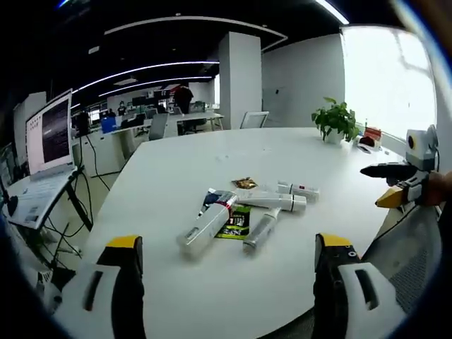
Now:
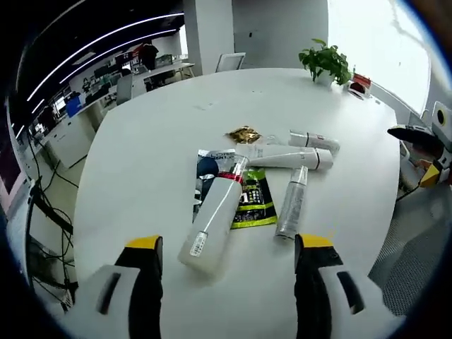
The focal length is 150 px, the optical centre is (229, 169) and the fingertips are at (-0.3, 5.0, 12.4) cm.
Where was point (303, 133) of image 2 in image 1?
[287, 184]
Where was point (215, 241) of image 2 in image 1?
[203, 237]
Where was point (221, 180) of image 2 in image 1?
[217, 205]
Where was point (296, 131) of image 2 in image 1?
[282, 182]
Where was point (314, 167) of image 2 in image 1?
[289, 209]
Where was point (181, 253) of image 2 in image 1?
[179, 236]
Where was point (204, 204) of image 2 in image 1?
[202, 216]
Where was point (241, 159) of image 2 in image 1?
[233, 196]
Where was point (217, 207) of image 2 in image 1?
[210, 221]
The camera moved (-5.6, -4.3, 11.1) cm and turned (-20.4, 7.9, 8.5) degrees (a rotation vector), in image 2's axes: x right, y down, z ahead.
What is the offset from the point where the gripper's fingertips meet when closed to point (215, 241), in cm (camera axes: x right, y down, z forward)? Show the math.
In image 1: (203, 237)
Lens distortion: small
With the camera's turn undone = (203, 237) rotated by (20.4, -7.9, -8.5) degrees = (190, 185)
Parallax in y = 185 - 241 = -56 px
Pixels from centre = 185 - 169 = 16 px
Depth = (focal length * move down - pixels from centre * move ahead) / parallax = (150 * (-4.3) - 16 * 11.1) / (-56) = (-645 - 177.6) / (-56) = -822.6 / (-56) = 14.7 cm
Right of the camera: about -1.5 cm
Down from the camera: about 7.8 cm
From the fingertips = (right, down, depth) - fingertips = (-1.5, 7.8, 14.7) - (-0.3, 5.0, 12.4) = (-1.2, 2.8, 2.3) cm
If I closed now, would that point be between the fingertips? no
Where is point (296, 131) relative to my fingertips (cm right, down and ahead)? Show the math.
In image 1: (282, 182)
Lens distortion: too large to triangulate
Estimated depth: about 29.6 cm
Right of the camera: about 14.6 cm
Down from the camera: about -8.3 cm
From the fingertips = (right, down, depth) - fingertips = (14.6, -8.3, 29.6) - (-0.3, 5.0, 12.4) = (14.9, -13.3, 17.2) cm
If I closed now, would that point be between the fingertips? no
